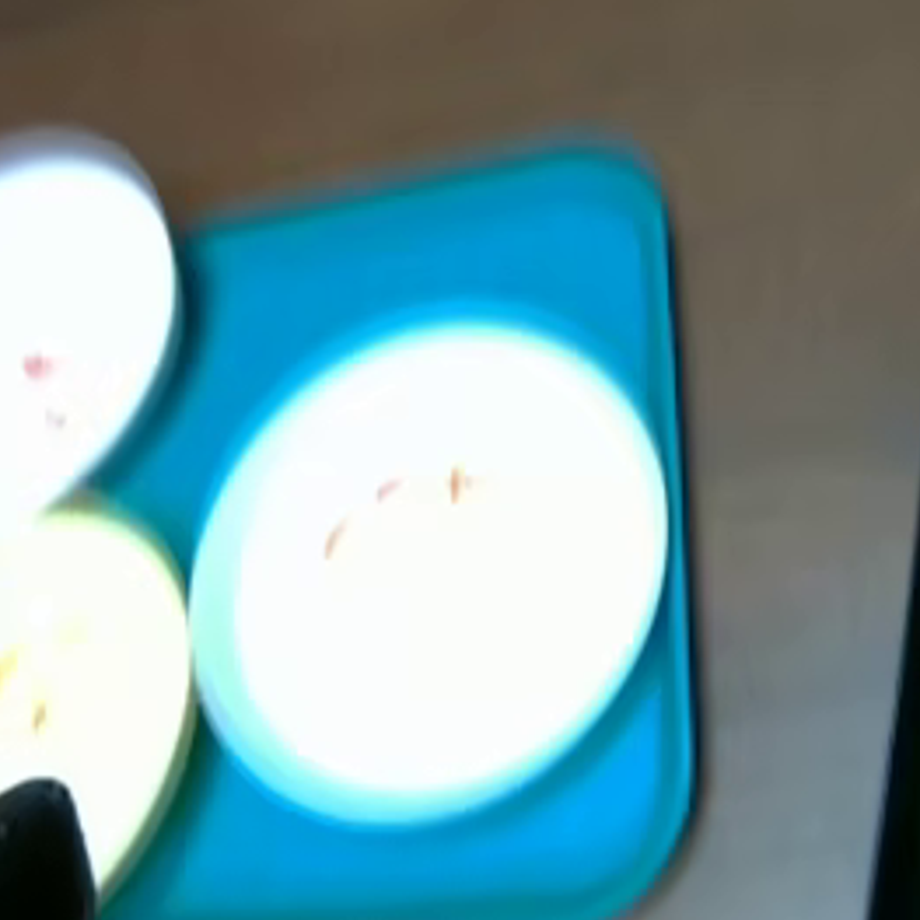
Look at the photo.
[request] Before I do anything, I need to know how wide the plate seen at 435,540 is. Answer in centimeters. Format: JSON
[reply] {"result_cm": 18.5}
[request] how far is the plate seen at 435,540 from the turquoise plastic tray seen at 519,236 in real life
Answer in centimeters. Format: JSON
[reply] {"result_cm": 14.2}
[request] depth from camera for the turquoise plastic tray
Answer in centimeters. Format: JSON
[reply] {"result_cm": 49.2}
